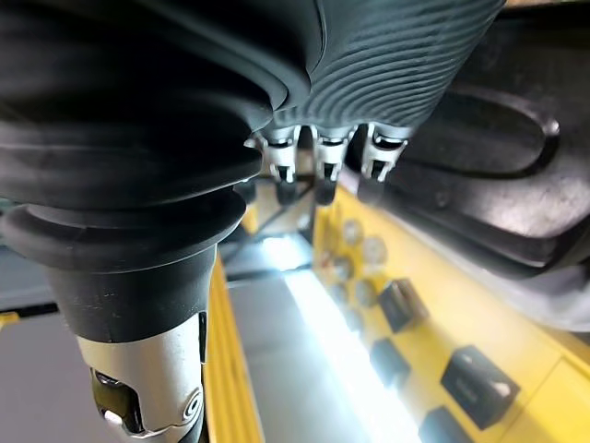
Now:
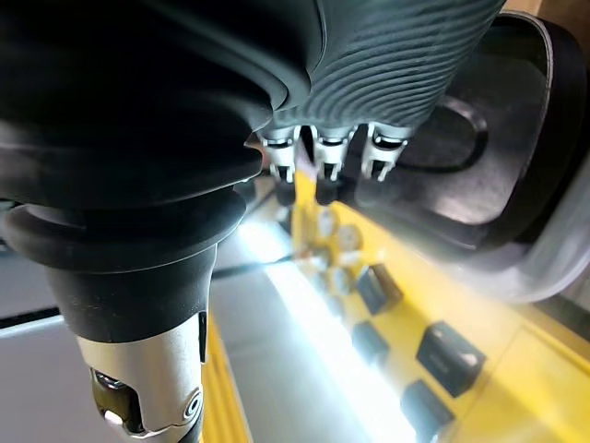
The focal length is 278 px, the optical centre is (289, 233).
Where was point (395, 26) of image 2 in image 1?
on the gripper
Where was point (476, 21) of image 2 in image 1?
on the gripper
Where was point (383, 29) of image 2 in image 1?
on the gripper
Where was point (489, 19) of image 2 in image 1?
on the gripper
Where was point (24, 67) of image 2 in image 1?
on the gripper
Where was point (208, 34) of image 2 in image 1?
on the gripper
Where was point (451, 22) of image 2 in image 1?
on the gripper
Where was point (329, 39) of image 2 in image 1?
on the gripper
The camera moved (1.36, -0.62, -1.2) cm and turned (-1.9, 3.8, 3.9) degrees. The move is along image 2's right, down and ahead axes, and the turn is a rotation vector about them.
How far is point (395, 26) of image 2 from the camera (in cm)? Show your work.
Same point in image 1: it moves with the camera, so can't triangulate
Depth by eye ~ 6.2 cm
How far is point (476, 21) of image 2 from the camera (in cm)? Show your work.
Same point in image 1: it moves with the camera, so can't triangulate
Depth by eye ~ 6.6 cm
